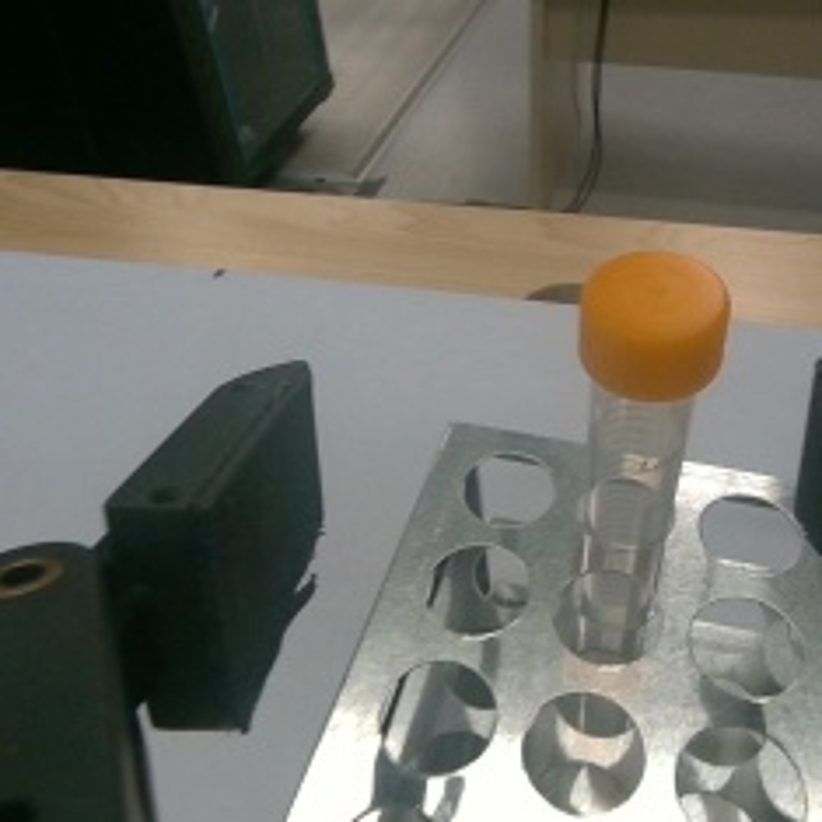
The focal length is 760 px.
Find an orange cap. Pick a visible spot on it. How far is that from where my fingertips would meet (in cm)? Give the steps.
Where the fingertips would meet: at (566, 464), depth ≈ 11.2 cm
Orange cap: at (652, 302), depth ≈ 10.4 cm
Forward = object depth - fingertip depth = 10.4 - 11.2 = -0.8 cm
Right of the fingertips ≈ 1.1 cm
Down from the fingertips ≈ -2.3 cm
Total distance = √(forward² + right² + down²) = √((-0.8)² + 1.1² + (-2.3)²) = 2.7 cm
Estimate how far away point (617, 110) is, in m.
1.983
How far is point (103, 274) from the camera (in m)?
0.333
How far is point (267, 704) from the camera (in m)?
0.197
